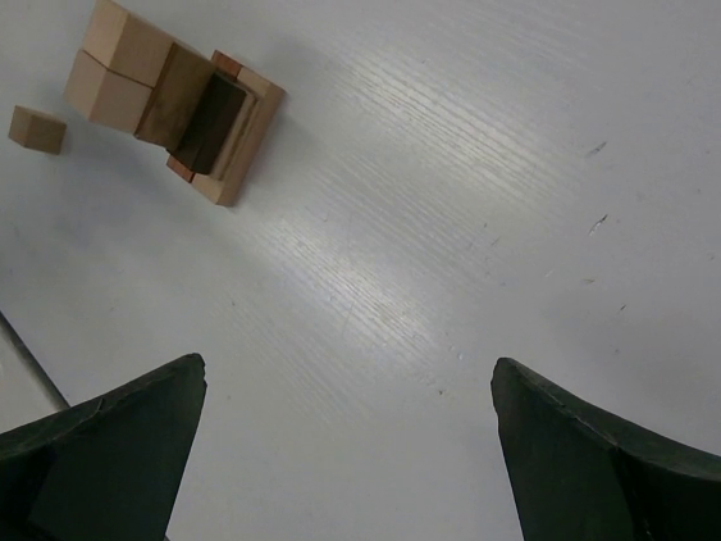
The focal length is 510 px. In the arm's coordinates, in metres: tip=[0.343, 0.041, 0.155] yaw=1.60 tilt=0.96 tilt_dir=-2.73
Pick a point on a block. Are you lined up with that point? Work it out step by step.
Block: pixel (37, 131)
Where the gripper would land if lowered vertically: (481, 335)
Gap right in the picture ≈ -0.381 m
Gap up in the picture ≈ 0.166 m
Picture right, in the arm's axes = (cos(yaw), sin(yaw)) = (cos(1.60), sin(1.60)) = (-0.029, 1.000)
Picture up, in the arm's axes = (-sin(yaw), cos(yaw)) = (-1.000, -0.029)
Move = gap right × picture right + gap up × picture up = -0.381 × (-0.029, 1.000) + 0.166 × (-1.000, -0.029) = (-0.155, -0.386) m
Target = tip + move = (0.343, 0.041) + (-0.155, -0.386) = (0.188, -0.345) m
Length of the move = √((-0.155)² + (-0.386)²) = 0.416 m
Lined up (within 0.02 m)? 0.416 ≥ 0.02, so no
